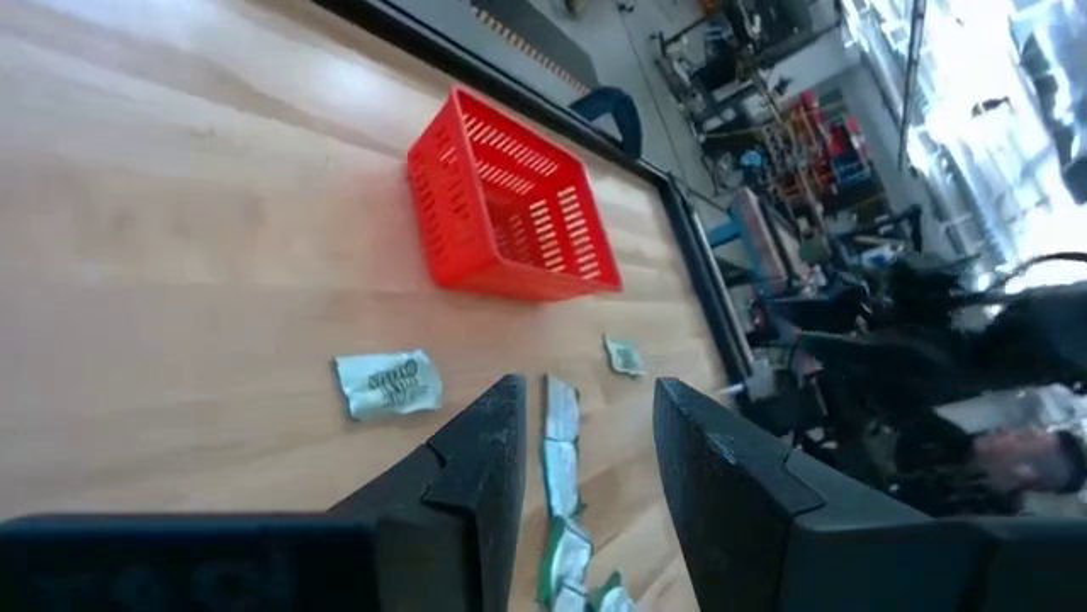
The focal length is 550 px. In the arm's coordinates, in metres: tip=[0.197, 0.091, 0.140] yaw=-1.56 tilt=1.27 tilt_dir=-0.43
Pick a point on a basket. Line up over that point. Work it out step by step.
Basket: pixel (505, 211)
Going straight down, the gripper lands at: (207, 547)
Gap right in the image ≈ 0.116 m
Gap up in the image ≈ 0.271 m
Image right, in the arm's axes = (cos(yaw), sin(yaw)) = (cos(-1.56), sin(-1.56)) = (0.011, -1.000)
Image up, in the arm's axes = (-sin(yaw), cos(yaw)) = (1.000, 0.011)
Move = gap right × image right + gap up × image up = 0.116 × (0.011, -1.000) + 0.271 × (1.000, 0.011) = (0.272, -0.113) m
New position = tip + move = (0.197, 0.091) + (0.272, -0.113) = (0.469, -0.022) m
Distance to move = √(0.272² + (-0.113)²) = 0.295 m
Already lined up (within 0.02 m)? 0.295 ≥ 0.02, so no
